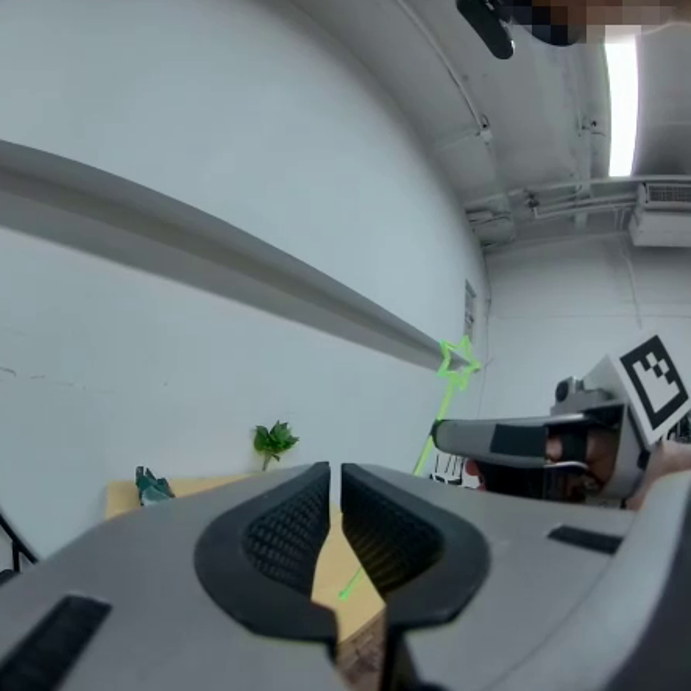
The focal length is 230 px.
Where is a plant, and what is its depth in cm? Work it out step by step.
Location: (275, 440)
Endpoints: (256, 451), (289, 429)
Size in pixels = sqrt((289 - 256)^2 + (451 - 429)^2) = 40 px
Physical size ≈ 14.9 cm
Distance from the camera = focal length * physical size / size in pixels = 230 * 14.9 / 40 = 85.7 cm
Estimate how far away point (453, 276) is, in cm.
184.8
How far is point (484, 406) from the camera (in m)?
2.488
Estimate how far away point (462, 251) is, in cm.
210.5
